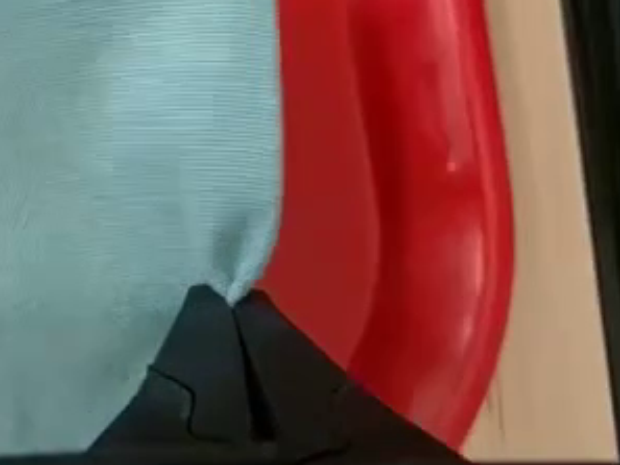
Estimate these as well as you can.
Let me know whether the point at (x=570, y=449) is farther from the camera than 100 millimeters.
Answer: Yes.
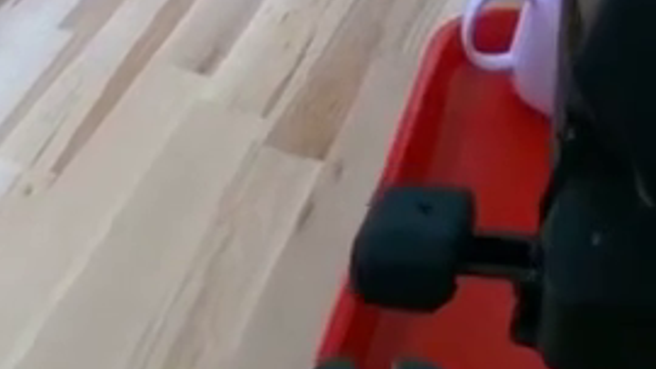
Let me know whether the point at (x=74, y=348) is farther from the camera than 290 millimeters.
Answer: Yes.
